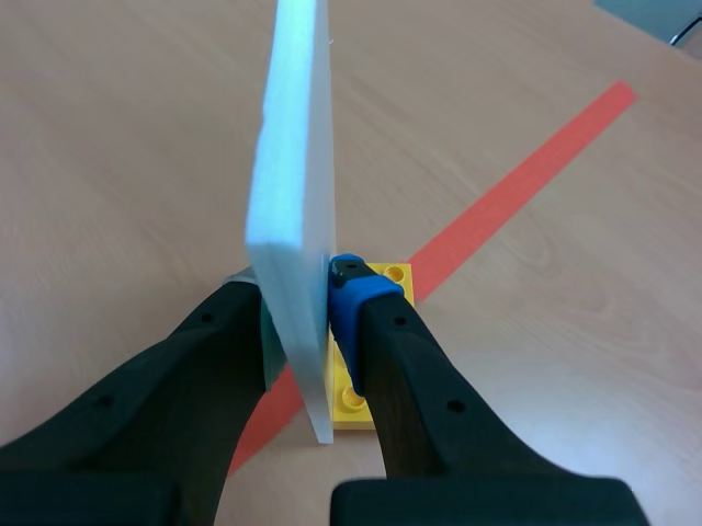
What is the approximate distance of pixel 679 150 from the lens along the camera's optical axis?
11.93 inches

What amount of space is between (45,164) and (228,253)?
11.5 centimetres

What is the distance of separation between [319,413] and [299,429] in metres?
0.06

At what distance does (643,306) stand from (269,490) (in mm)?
209

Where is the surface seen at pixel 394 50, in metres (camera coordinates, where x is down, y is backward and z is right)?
(-0.158, -0.321, 0.027)

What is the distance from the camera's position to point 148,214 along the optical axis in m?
0.22

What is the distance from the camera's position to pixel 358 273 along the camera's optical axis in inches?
4.32

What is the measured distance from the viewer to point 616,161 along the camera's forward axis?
0.29m

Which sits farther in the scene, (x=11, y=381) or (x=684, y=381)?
(x=684, y=381)

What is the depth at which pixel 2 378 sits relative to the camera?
6.70 inches

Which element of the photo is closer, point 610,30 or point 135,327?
point 135,327

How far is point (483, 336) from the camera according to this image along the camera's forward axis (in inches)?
8.17

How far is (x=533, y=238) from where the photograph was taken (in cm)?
24.3

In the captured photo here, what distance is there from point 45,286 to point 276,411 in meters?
0.12

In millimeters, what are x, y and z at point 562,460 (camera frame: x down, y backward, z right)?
(86, -182, 87)

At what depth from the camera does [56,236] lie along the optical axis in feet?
0.68

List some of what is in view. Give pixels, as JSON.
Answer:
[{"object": "yellow brick", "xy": [394, 278]}]

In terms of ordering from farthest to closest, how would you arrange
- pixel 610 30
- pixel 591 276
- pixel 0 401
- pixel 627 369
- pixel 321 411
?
pixel 610 30 > pixel 591 276 > pixel 627 369 > pixel 0 401 > pixel 321 411
